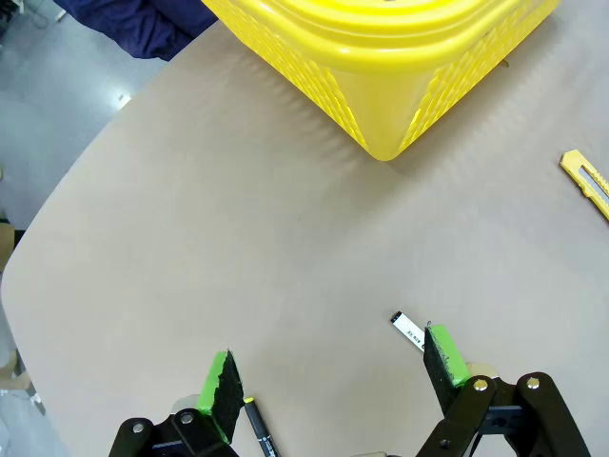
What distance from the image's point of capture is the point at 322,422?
0.758ft

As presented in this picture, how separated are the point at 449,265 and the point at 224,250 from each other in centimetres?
16.9

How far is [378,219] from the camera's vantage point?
244mm

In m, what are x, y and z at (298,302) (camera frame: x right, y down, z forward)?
(-0.003, 0.051, 0.247)

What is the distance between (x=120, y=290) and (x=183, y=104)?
181 mm

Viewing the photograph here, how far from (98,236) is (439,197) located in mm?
304

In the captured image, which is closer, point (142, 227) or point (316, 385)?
point (316, 385)

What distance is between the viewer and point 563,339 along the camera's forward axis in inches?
7.93

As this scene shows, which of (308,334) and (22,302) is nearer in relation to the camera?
(308,334)

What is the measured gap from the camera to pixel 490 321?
0.713ft

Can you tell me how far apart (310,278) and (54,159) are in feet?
6.20

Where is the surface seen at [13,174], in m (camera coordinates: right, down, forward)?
(-1.809, -0.359, 1.588)

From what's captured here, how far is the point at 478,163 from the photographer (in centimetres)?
23.4

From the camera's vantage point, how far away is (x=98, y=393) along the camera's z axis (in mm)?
273

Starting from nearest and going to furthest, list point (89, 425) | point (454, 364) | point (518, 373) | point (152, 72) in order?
point (454, 364) < point (518, 373) < point (89, 425) < point (152, 72)

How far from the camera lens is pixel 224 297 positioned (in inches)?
10.21

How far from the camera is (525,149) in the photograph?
22.7 centimetres

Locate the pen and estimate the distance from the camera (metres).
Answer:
(259, 433), 0.232 metres
